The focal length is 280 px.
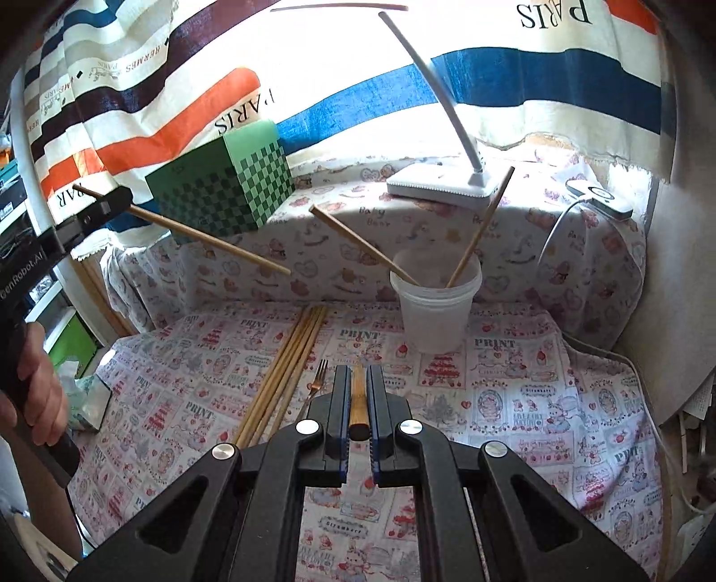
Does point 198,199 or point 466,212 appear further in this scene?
point 198,199

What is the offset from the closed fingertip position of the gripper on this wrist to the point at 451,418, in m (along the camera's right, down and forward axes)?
(0.094, 0.081, 0.119)

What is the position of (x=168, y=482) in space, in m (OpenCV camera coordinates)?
(-0.227, 0.217, 0.216)

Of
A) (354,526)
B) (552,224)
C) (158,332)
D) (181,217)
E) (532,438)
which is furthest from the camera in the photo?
(158,332)

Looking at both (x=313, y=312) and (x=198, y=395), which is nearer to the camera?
(x=198, y=395)

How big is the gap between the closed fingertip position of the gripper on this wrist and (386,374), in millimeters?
185

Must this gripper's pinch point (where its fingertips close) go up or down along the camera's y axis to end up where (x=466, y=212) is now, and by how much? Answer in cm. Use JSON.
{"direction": "up", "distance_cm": 13.6}

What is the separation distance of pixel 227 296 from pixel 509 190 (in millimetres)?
485

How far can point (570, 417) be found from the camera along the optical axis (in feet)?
0.668

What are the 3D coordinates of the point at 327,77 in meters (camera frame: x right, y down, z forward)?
(-0.043, -0.319, 0.292)

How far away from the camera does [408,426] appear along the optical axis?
3.14 inches

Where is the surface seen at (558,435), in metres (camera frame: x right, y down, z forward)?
(0.202, 0.134, 0.197)

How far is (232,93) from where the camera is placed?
12.38 inches

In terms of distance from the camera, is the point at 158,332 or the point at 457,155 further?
the point at 158,332

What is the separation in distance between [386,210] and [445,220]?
69 mm

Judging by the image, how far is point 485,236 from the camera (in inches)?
11.52

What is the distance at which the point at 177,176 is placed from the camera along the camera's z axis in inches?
11.08

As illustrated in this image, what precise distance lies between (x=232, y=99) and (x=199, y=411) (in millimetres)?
477

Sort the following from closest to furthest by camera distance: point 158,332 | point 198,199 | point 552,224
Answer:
point 552,224 → point 198,199 → point 158,332

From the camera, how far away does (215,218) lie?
324mm

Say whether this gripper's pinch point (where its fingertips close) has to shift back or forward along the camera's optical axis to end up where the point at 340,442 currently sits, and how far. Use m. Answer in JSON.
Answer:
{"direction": "back", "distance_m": 0.055}

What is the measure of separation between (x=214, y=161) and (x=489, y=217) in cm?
32.1

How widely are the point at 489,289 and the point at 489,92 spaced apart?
251 millimetres

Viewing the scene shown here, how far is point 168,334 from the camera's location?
0.465m

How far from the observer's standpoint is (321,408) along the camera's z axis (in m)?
0.092

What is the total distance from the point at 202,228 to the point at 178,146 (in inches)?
6.70

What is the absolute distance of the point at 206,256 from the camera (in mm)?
411
